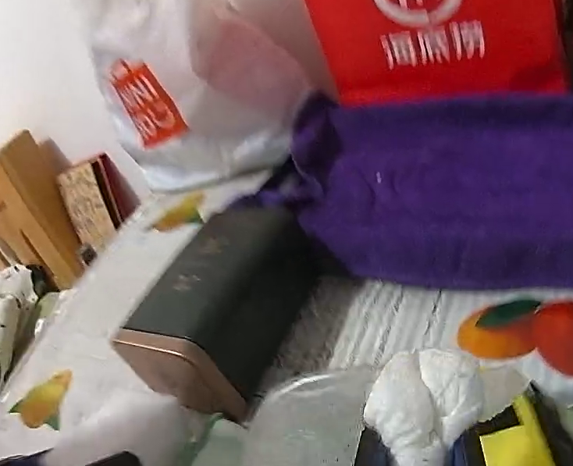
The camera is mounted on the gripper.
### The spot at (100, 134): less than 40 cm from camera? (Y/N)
N

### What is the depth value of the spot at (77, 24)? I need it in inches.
about 18.2 in

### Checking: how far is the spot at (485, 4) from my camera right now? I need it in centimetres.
about 35.7 cm

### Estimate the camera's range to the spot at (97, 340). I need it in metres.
about 0.403 m

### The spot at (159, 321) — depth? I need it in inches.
about 10.4 in

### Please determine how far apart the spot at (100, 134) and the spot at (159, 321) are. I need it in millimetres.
about 704 mm

